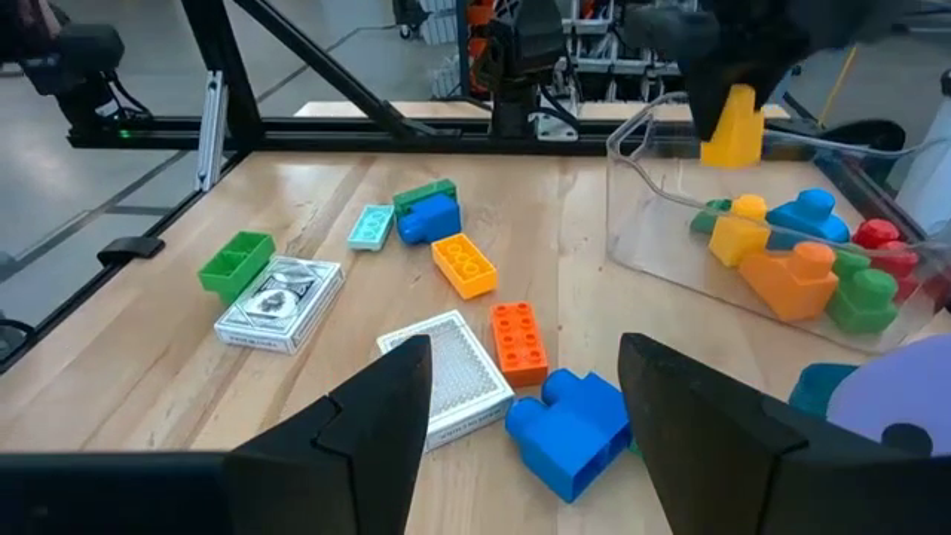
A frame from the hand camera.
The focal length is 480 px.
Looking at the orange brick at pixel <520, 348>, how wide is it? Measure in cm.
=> Looks like 3.3 cm.
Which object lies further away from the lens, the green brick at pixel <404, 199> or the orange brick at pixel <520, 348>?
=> The green brick is farther.
